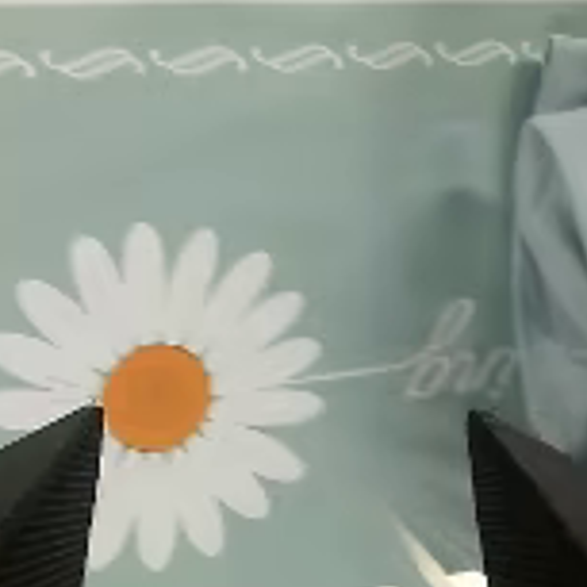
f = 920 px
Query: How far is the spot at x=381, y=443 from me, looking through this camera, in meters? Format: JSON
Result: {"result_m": 0.345}
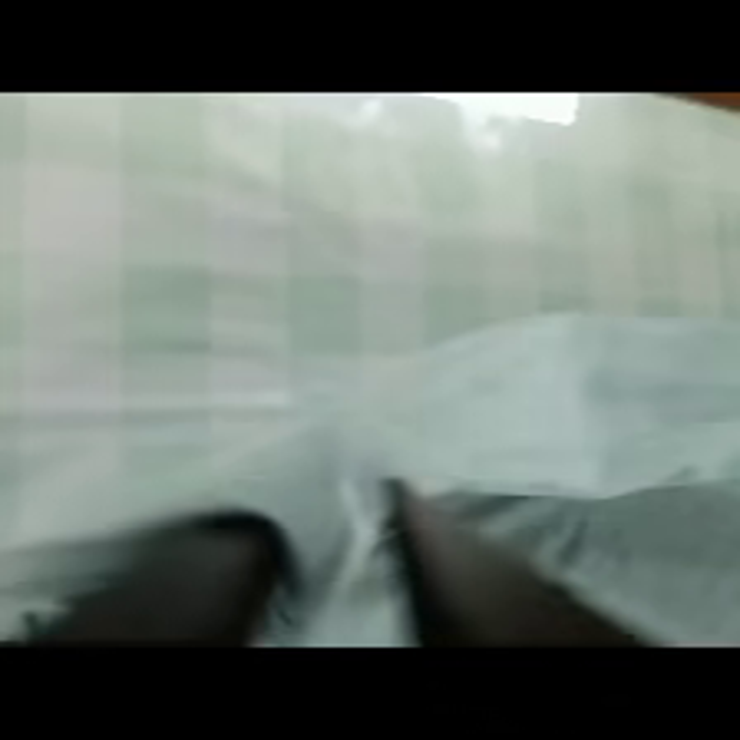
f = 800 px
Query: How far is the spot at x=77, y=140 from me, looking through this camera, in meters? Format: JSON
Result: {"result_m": 0.346}
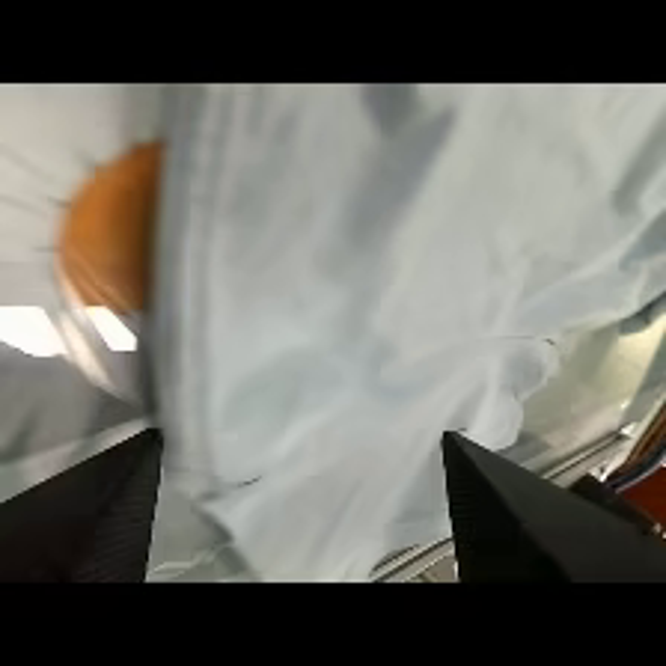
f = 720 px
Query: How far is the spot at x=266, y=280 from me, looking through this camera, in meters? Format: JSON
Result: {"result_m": 0.180}
